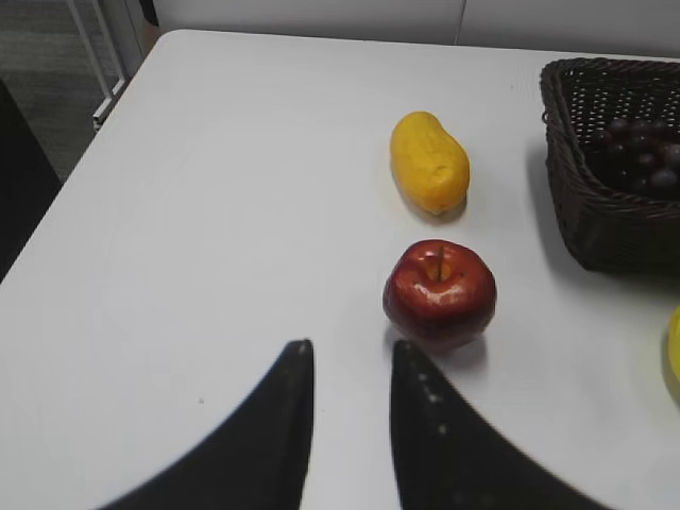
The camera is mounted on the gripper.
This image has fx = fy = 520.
The distance separating pixel (248, 47) and the basket @ (606, 171) is roughly 41.5 cm.
The range from the camera to the basket @ (606, 171) is 42.4 cm.
In this image, the depth of pixel (52, 264) is roughly 41.6 cm.
